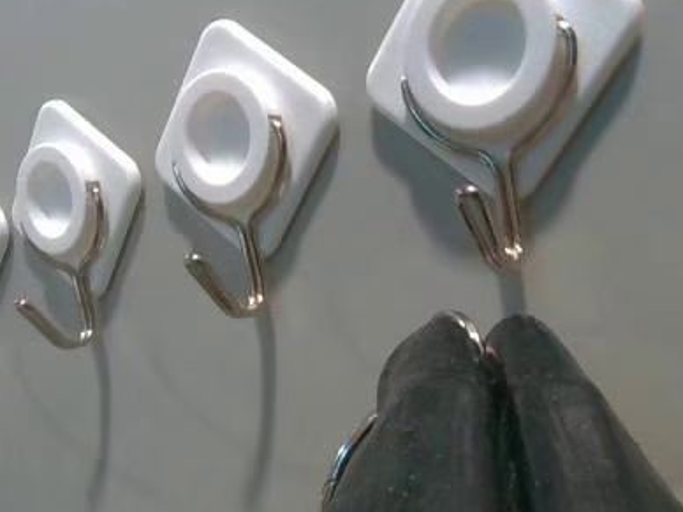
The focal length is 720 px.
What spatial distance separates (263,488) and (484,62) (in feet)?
0.364

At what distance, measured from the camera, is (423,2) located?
0.129m

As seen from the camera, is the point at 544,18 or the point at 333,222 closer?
the point at 544,18

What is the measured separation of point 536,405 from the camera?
7.0 cm

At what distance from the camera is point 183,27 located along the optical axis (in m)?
0.180

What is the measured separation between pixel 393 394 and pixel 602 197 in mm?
65

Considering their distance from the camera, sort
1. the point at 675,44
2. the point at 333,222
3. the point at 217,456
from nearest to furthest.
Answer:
the point at 675,44 < the point at 333,222 < the point at 217,456

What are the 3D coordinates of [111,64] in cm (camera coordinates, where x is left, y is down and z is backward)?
(5.8, -4.9, -19.5)

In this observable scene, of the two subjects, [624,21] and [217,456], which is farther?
[217,456]

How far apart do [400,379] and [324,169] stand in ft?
0.282

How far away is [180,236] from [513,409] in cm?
12.8

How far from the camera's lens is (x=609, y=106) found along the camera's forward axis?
0.392 feet

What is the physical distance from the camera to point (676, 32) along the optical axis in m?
0.112

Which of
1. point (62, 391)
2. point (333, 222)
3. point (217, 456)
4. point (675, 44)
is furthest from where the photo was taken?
point (62, 391)

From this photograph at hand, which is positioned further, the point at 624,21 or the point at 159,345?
the point at 159,345

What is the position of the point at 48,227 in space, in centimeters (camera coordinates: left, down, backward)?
(7.8, -0.7, -20.2)

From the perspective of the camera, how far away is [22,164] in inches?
8.66

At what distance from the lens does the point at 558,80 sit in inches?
4.60

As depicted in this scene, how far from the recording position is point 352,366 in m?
0.155

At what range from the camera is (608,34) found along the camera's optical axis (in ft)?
0.377

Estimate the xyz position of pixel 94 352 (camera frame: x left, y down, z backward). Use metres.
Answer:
(0.069, 0.028, -0.208)

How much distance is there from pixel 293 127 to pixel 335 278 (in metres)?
0.033

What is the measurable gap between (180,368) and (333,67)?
86mm
